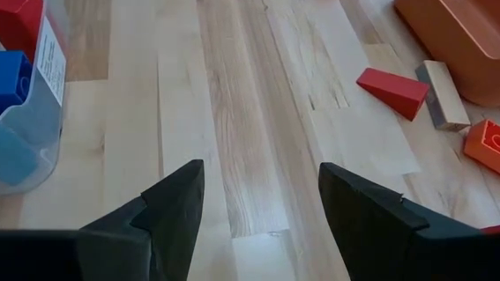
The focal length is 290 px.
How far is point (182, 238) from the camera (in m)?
0.079
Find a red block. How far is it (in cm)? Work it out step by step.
Pixel: (392, 92)
Endpoints: (363, 72), (422, 104)
Size in the image = sqrt((422 - 363)^2 + (104 - 72)^2) = 67 px
True size ≈ 6.2 cm
Depth = focal length * true size / size in the image = 290 * 6.2 / 67 = 26.8 cm
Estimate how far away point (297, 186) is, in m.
0.227
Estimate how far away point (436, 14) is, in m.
0.298
